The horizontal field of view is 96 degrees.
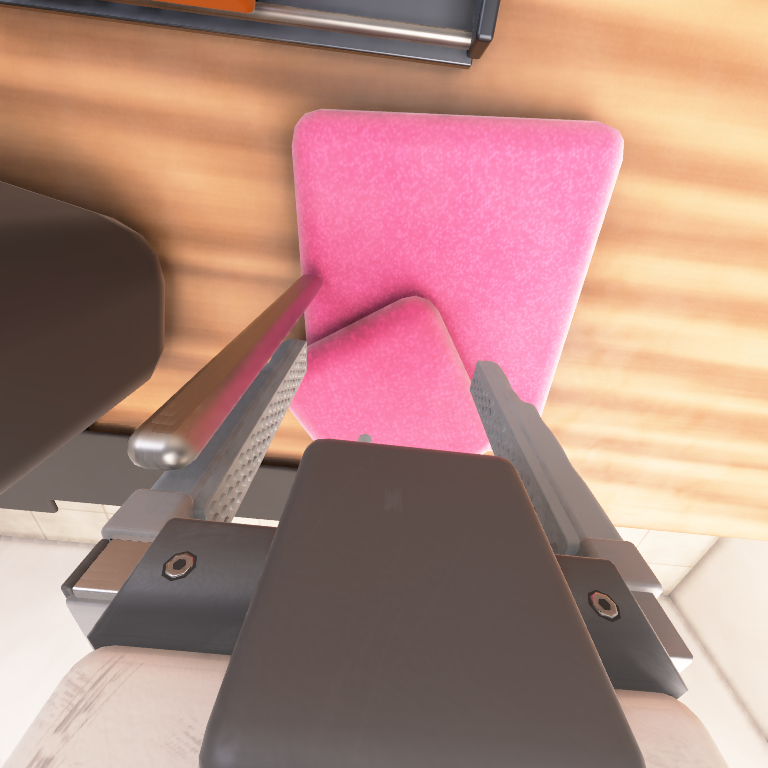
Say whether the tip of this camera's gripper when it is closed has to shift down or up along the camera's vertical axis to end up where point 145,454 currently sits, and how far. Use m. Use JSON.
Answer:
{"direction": "down", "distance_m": 0.023}

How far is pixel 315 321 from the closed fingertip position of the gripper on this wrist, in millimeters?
80

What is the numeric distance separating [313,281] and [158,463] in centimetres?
14.2

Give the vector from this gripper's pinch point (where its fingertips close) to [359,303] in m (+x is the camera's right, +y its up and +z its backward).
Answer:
(-0.018, 0.041, -0.047)

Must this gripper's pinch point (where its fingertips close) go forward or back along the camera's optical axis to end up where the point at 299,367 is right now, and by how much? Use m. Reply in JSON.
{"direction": "back", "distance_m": 0.018}

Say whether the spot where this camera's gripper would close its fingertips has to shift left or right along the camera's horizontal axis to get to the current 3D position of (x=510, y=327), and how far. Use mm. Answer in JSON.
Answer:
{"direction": "right", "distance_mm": 78}

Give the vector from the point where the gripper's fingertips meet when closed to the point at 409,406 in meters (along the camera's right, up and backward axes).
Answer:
(0.013, -0.023, -0.054)

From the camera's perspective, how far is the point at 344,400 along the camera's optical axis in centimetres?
22.1

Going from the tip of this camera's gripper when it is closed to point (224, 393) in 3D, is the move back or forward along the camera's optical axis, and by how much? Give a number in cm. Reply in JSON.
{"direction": "back", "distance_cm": 8.0}

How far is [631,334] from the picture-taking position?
257mm

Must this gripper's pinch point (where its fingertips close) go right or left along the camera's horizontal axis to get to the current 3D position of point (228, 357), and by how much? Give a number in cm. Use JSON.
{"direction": "left", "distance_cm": 4.9}

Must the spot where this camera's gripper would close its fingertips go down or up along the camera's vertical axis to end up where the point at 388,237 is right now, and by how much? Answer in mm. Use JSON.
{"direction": "up", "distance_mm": 74}

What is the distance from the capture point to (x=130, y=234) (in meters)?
0.202

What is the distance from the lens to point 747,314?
248 mm

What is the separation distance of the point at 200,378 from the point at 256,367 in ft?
0.062

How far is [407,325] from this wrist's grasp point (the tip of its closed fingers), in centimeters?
3.9

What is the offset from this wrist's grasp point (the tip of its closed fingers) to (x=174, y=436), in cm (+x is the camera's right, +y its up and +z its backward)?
(-4.6, -2.0, 9.7)

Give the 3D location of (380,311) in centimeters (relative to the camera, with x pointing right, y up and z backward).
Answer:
(-0.2, 4.4, -20.8)

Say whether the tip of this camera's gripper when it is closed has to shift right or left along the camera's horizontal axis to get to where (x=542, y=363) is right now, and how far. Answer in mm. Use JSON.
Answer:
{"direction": "right", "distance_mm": 103}
